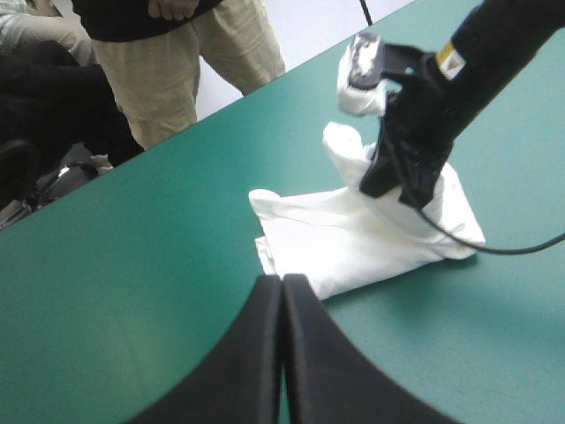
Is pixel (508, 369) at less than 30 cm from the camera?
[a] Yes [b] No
[b]
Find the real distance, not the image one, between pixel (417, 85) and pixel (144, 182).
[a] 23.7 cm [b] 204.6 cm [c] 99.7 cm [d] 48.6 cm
[d]
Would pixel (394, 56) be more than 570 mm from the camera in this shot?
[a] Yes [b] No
[b]
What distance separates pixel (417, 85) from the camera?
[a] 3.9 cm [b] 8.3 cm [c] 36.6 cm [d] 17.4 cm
[c]
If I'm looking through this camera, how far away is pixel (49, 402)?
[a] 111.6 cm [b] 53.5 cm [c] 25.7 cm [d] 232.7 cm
[b]
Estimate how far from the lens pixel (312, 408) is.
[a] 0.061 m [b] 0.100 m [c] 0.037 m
[a]
